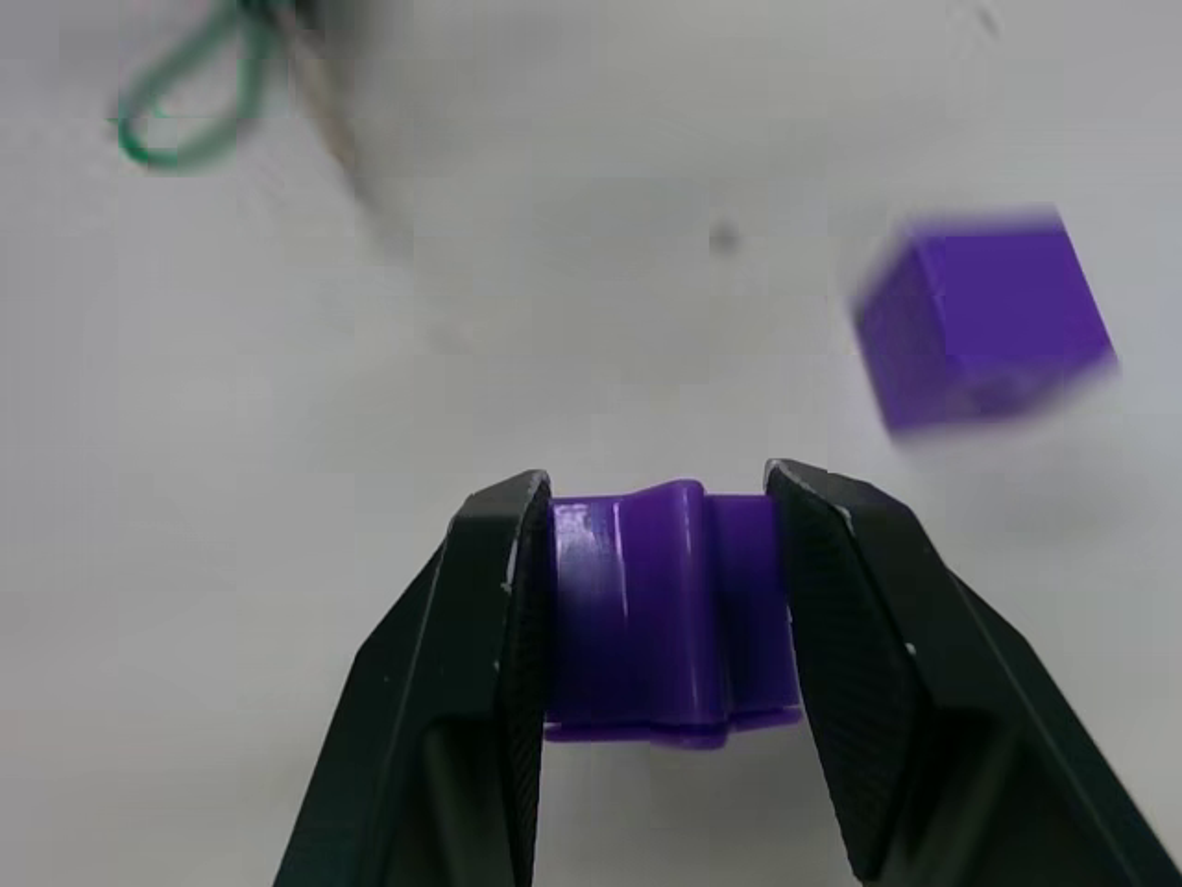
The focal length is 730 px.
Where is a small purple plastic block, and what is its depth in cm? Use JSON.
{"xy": [979, 328], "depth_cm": 11.5}
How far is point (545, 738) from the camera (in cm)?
8.8
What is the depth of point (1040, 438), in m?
0.14
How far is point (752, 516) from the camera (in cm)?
9.1
